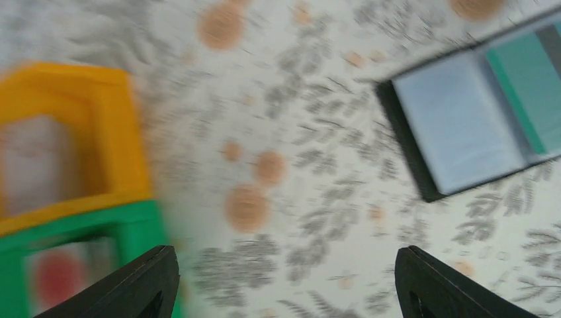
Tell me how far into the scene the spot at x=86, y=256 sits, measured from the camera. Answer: 9.7 inches
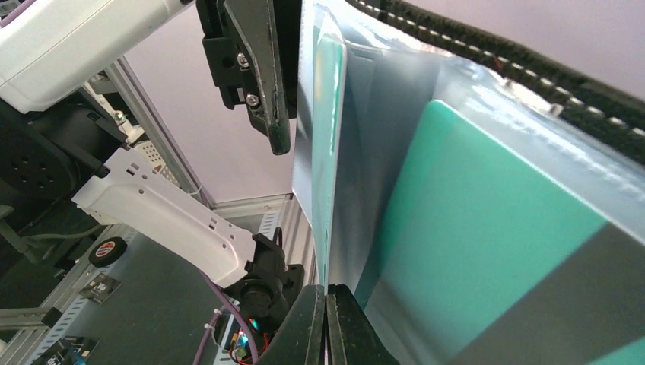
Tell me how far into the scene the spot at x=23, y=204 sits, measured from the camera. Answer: 66.4 inches
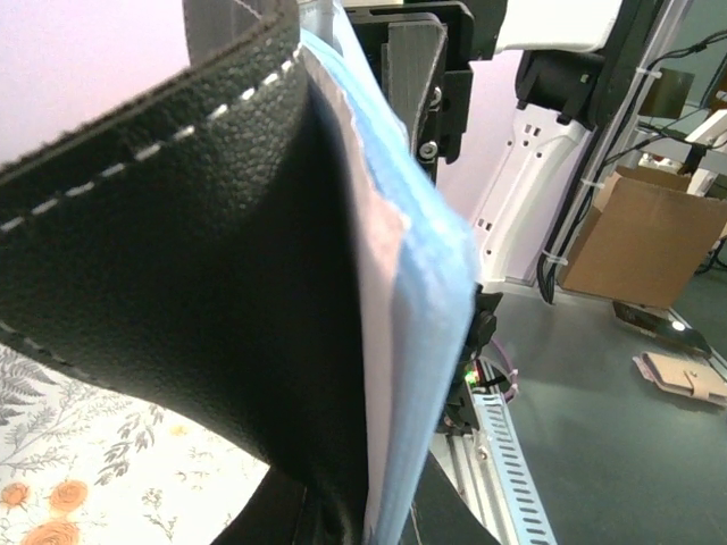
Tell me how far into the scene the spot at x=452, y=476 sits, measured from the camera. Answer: 20.0 inches
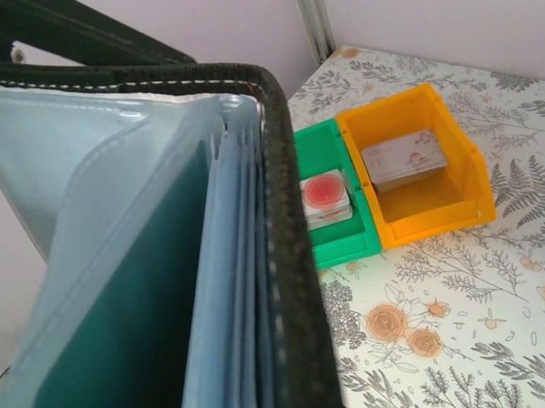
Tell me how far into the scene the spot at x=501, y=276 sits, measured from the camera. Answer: 16.3 inches
